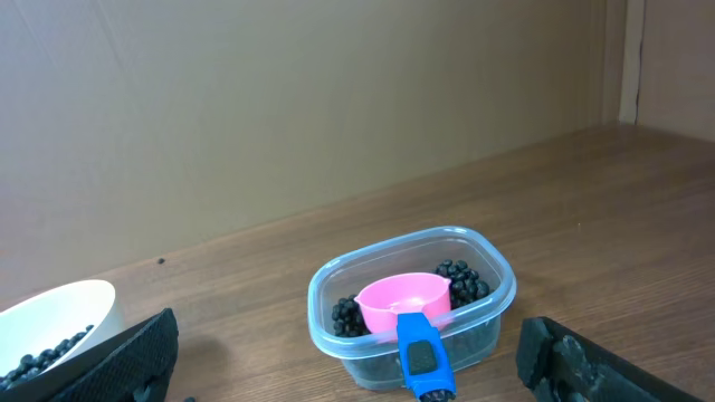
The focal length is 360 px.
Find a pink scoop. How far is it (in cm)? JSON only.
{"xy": [413, 292], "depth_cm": 32.2}
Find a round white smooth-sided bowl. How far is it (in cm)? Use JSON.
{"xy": [40, 322], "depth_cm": 36.4}
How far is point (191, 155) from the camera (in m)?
0.58
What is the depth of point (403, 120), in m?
0.60
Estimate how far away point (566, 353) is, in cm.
7.8
